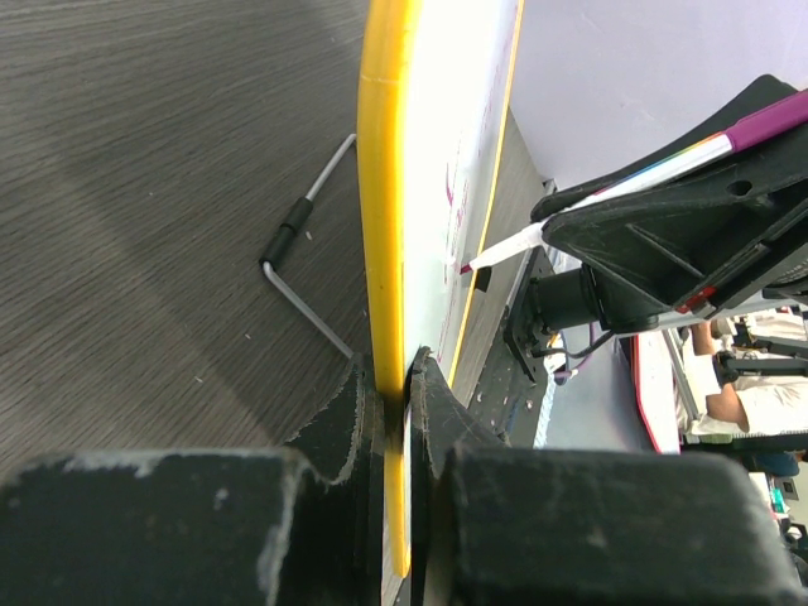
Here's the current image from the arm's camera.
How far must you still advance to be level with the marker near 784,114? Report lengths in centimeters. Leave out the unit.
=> 10.5
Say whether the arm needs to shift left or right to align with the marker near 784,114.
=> right
